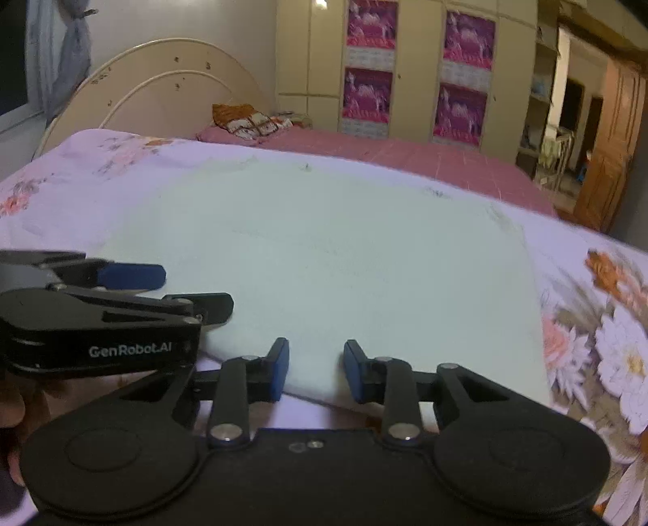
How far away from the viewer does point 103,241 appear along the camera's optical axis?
0.835ft

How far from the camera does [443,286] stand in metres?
0.18

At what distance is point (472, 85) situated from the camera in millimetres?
1734

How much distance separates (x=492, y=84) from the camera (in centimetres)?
166.7

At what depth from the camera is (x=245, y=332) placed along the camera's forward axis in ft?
0.50

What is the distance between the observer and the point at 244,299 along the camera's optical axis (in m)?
0.17

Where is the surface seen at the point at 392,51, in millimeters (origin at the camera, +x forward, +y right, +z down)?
(1772, 564, -1731)

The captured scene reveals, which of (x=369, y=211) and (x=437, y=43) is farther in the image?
(x=437, y=43)

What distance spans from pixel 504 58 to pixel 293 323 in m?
2.57

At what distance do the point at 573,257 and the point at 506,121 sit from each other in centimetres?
229.4

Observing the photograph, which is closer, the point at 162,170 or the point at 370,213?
the point at 370,213

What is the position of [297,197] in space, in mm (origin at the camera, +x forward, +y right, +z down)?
(260, -19, -71)

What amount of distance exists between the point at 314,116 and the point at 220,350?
2.58 metres

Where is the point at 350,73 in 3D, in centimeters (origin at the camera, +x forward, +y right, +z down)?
(199.1, 25.1, -162.5)

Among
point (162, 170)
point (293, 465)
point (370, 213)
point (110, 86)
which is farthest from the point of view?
point (110, 86)

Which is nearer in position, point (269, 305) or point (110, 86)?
point (269, 305)

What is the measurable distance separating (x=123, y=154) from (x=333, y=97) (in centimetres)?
218.3

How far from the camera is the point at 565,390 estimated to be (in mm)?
142

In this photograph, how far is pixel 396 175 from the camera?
38.6 centimetres

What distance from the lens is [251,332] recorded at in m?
0.15

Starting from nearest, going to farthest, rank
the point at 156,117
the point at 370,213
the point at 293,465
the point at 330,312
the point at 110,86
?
the point at 293,465 → the point at 330,312 → the point at 370,213 → the point at 110,86 → the point at 156,117

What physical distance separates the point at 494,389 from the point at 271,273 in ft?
0.48

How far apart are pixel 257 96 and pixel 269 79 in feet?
0.93
